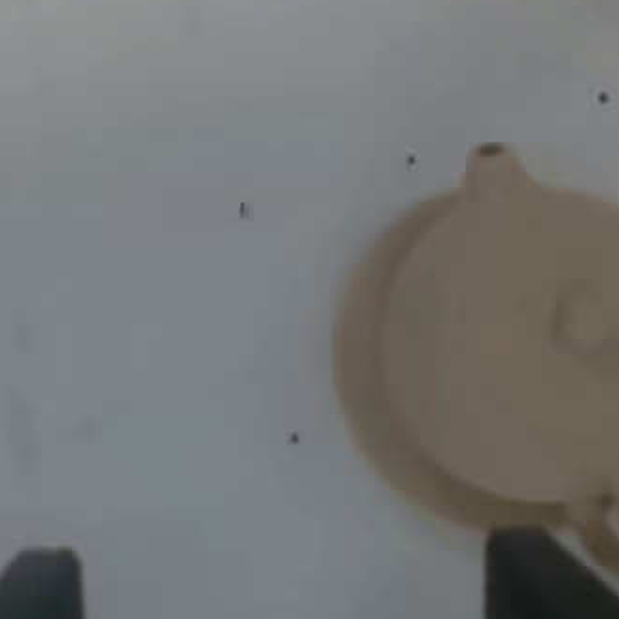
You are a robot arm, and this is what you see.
gripper to the handle seen at [583, 515]: go left or go right?
right
Project the fingertip-to-handle seen at [583, 515] vector onto the approach axis: how long is it (centimeters)? Roughly is fine. Number only.
18
